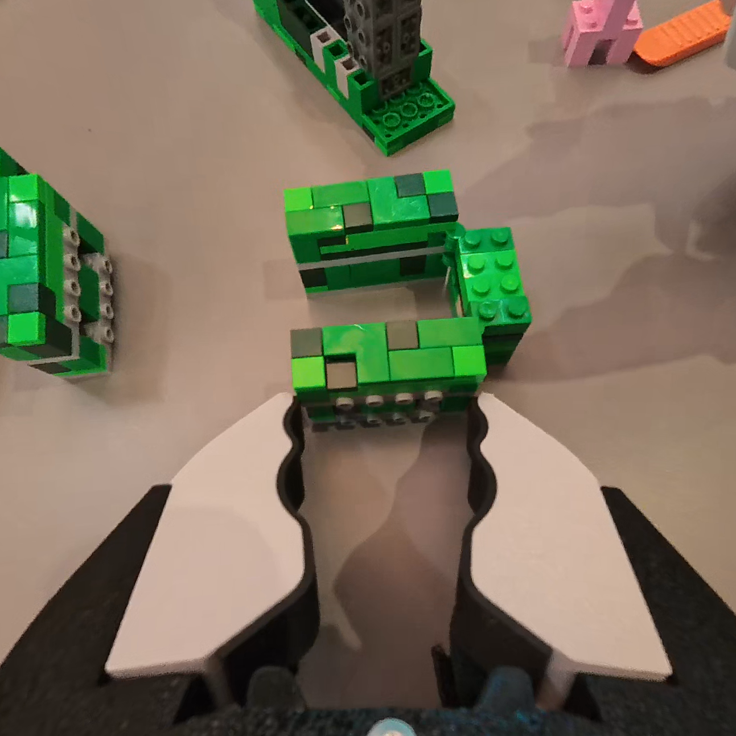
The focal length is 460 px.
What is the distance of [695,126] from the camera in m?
0.186

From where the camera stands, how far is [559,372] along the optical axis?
0.149 meters

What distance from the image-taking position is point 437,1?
8.60 inches

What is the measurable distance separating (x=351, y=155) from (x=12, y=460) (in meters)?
0.157

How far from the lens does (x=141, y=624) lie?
63mm

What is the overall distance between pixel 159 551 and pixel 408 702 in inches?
3.31

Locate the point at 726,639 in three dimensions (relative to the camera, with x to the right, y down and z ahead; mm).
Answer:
(51, 39, 58)

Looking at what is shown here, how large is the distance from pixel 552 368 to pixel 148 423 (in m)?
0.132

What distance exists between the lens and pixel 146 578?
7.0 cm

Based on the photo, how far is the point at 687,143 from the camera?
183 millimetres

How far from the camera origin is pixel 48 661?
0.058m

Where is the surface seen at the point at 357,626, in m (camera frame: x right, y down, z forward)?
(-0.003, 0.074, 0.121)

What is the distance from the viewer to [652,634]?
0.193 ft

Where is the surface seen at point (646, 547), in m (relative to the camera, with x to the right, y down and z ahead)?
(0.048, 0.031, 0.073)

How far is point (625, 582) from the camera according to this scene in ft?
0.220
